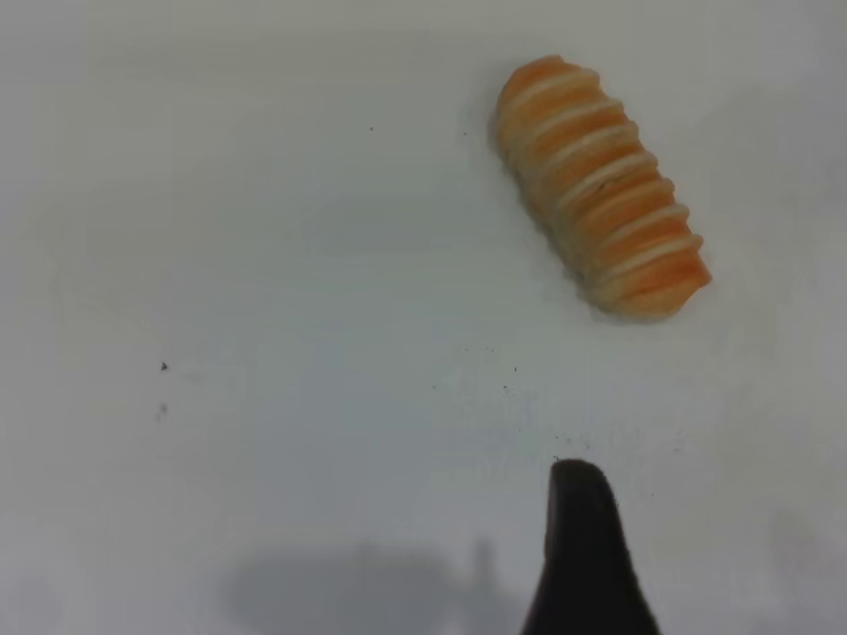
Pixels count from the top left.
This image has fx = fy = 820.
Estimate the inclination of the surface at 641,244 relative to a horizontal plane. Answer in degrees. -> 5 deg
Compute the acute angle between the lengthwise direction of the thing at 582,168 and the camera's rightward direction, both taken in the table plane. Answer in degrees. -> 63 deg
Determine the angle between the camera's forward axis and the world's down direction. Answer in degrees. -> 17 deg
